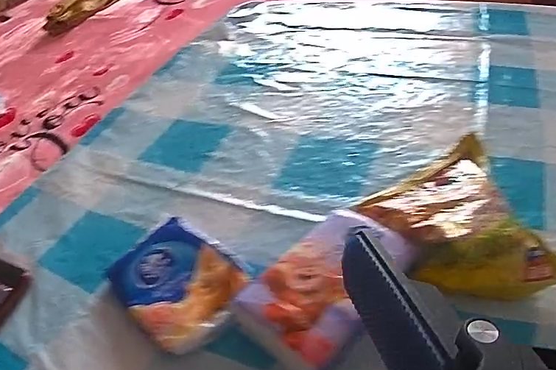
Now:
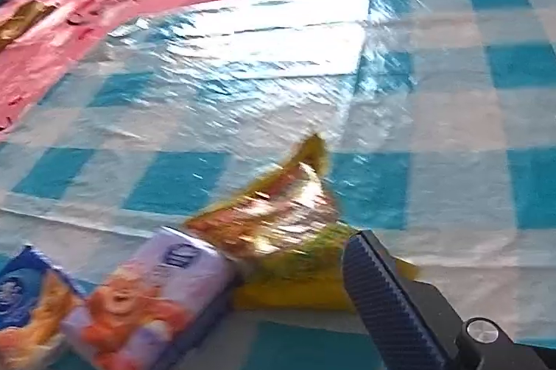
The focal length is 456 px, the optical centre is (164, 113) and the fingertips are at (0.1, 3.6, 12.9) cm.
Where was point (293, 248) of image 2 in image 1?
[478, 234]
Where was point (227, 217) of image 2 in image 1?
[402, 203]
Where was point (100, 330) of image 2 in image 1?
[285, 307]
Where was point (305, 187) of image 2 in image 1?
[473, 181]
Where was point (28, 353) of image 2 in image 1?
[186, 330]
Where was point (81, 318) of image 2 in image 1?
[260, 294]
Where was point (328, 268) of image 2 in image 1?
[506, 255]
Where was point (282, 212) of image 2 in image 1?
[461, 201]
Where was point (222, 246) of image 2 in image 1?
[401, 230]
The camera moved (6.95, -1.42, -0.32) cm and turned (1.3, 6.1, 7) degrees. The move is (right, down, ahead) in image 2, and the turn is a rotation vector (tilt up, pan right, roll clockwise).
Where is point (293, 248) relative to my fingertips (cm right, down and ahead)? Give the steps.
Match in image 1: (478, 234)
Lens distortion: too large to triangulate
Depth ≈ 16.7 cm
Right of the camera ≈ 5.0 cm
Down from the camera ≈ 5.3 cm
Offset = (right, down, depth) − fingertips = (5.0, 5.3, 16.7) − (0.1, 3.6, 12.9) = (4.9, 1.7, 3.8) cm
Between the fingers? no
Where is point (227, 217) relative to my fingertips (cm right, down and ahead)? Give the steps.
Match in image 1: (402, 203)
Lens distortion: too large to triangulate
Depth ≈ 20.9 cm
Right of the camera ≈ 3.0 cm
Down from the camera ≈ 4.9 cm
Offset = (right, down, depth) − fingertips = (3.0, 4.9, 20.9) − (0.1, 3.6, 12.9) = (2.9, 1.3, 8.0) cm
Between the fingers? no
